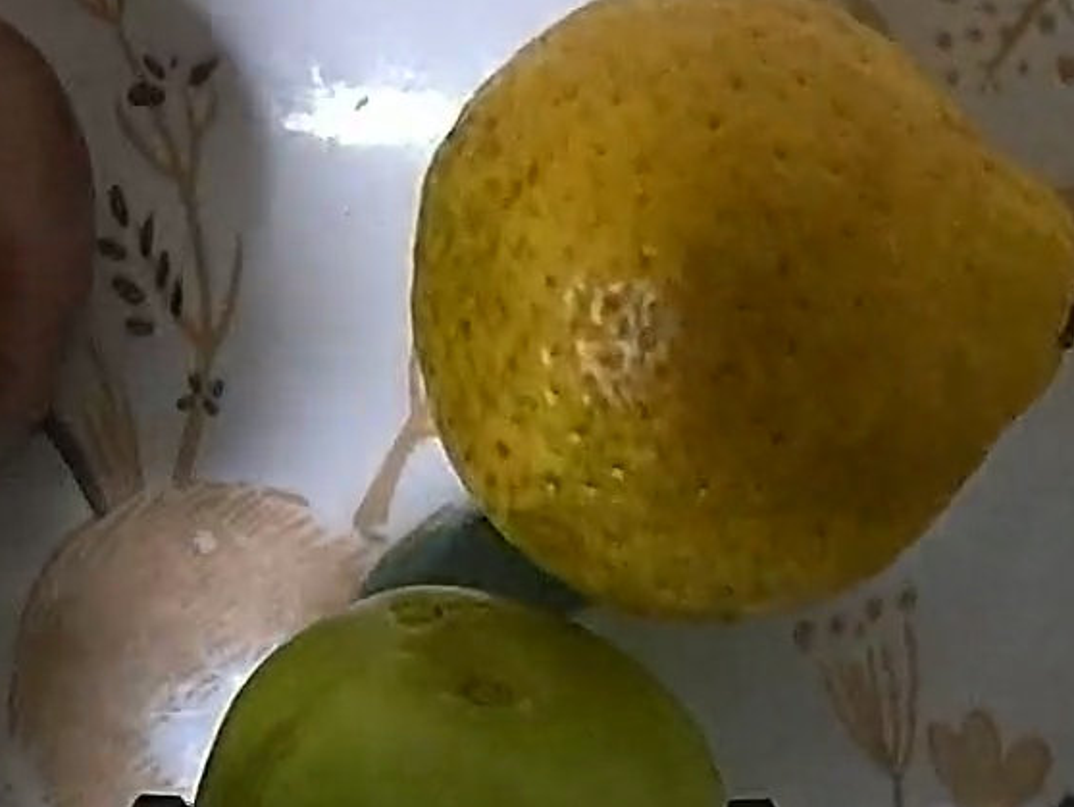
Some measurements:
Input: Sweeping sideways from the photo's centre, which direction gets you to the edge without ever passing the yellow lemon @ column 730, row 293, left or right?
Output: Left.
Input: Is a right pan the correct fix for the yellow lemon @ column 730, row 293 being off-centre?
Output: Yes.
